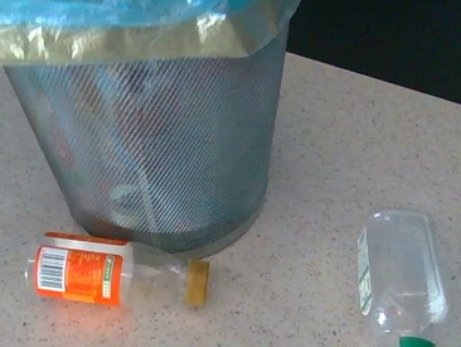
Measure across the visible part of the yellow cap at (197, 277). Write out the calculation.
Actual size ≈ 3.9 cm
Edge pixels: (195, 306), (199, 261)
Apparent size = √((199 − 195)² + (306 − 261)²) = 45 px
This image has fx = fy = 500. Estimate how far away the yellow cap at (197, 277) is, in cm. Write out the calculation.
Depth = focal length × actual size ÷ apparent size = 500 × 3.9 ÷ 45 = 43.3 cm
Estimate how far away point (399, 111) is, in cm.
58.6
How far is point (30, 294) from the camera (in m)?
0.471
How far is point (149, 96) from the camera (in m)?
0.316
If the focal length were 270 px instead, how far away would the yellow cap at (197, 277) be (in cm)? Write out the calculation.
Depth = focal length × actual size ÷ apparent size = 270 × 3.9 ÷ 45 = 23.4 cm
